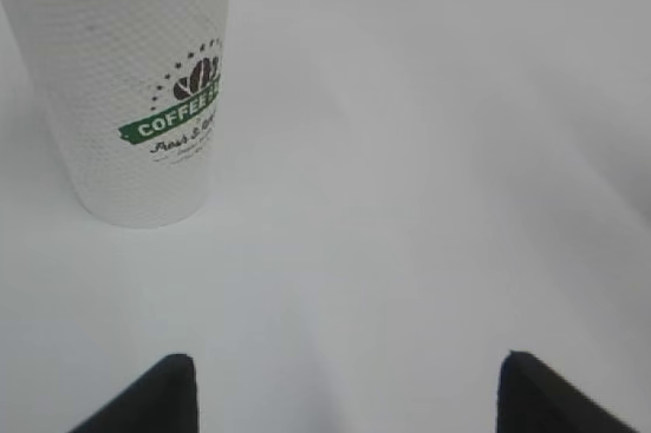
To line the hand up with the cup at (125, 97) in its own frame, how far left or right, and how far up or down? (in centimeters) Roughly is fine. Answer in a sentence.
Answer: In gripper coordinates, pointing the fingers straight at the cup at (125, 97) calls for a shift of 7 cm to the left and 5 cm up.
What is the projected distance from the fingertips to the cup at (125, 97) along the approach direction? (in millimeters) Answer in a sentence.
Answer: In the gripper's forward direction, the gap from the tips to the cup at (125, 97) measures 97 mm.
